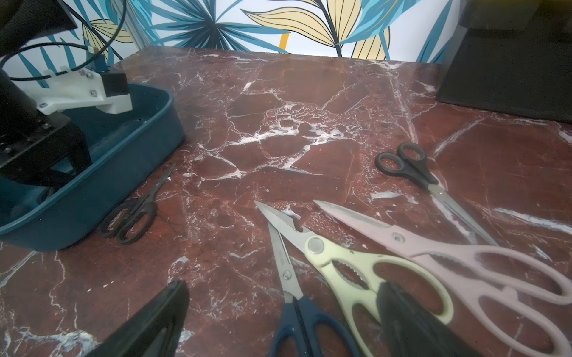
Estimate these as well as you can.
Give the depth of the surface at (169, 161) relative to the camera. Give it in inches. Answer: 12.0 in, roughly.
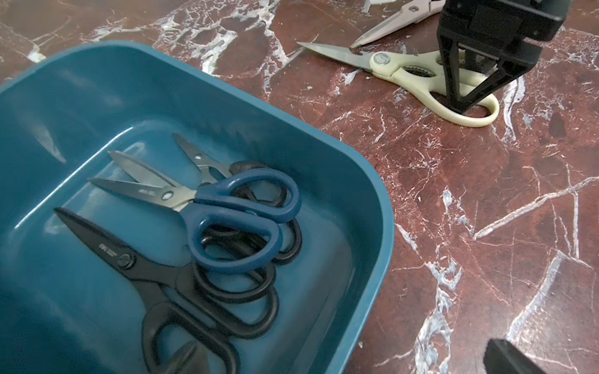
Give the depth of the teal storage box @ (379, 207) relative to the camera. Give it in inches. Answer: 5.5 in, roughly.
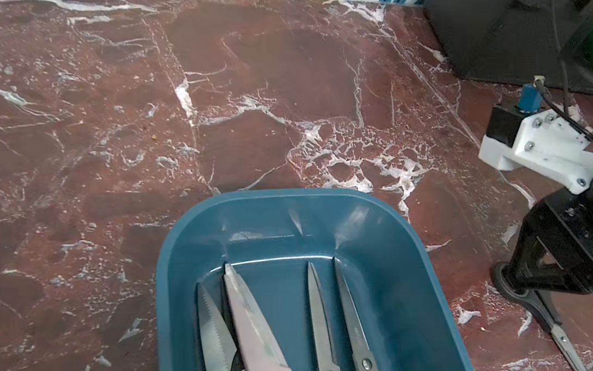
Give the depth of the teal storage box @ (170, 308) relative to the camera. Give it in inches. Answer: 7.0 in, roughly.
